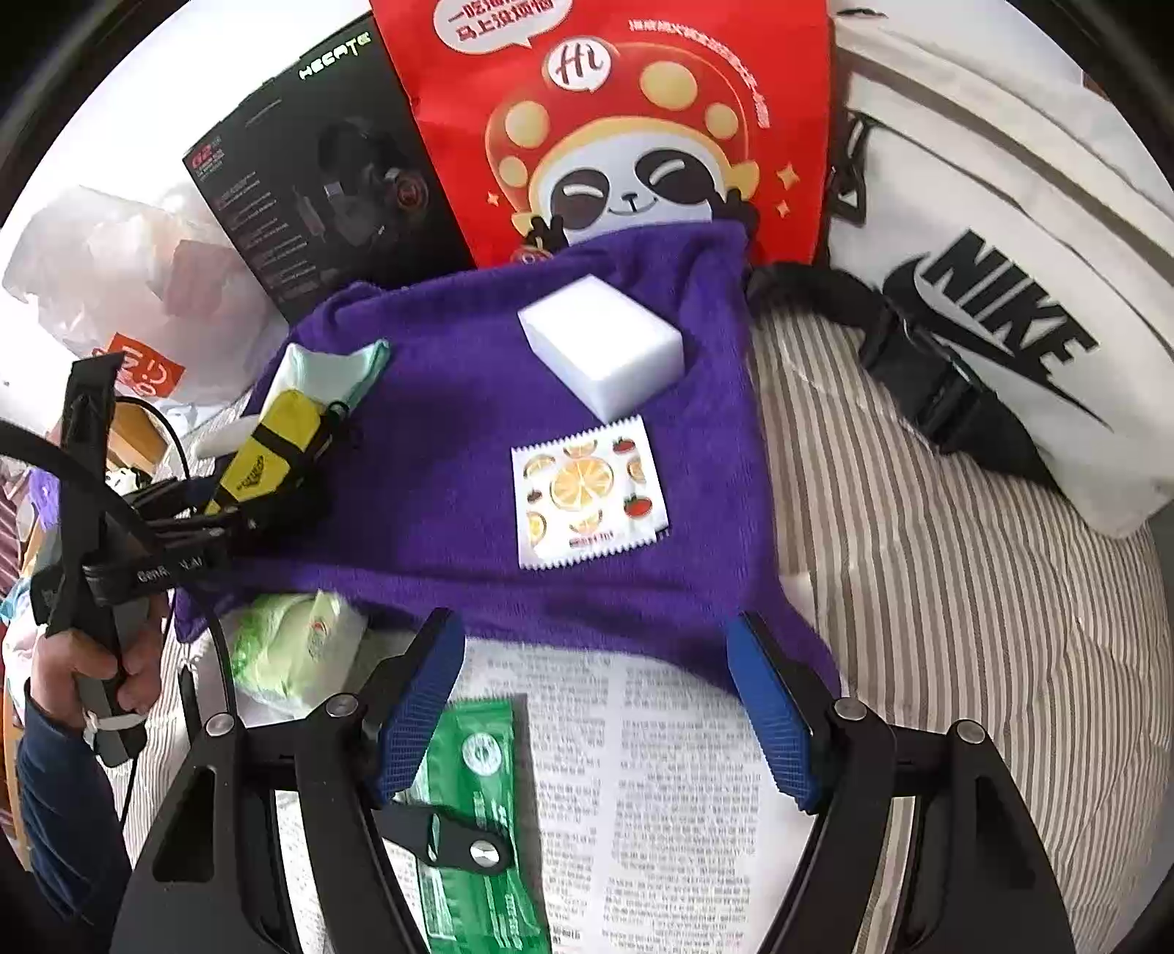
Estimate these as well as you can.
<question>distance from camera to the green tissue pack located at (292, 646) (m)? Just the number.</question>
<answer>0.147</answer>
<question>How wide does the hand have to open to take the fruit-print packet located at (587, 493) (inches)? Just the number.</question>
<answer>2.5</answer>
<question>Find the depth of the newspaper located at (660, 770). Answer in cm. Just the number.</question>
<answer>14.0</answer>
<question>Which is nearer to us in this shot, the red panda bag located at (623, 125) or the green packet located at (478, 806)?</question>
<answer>green packet</answer>
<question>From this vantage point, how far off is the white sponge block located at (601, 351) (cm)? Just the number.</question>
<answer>19.8</answer>
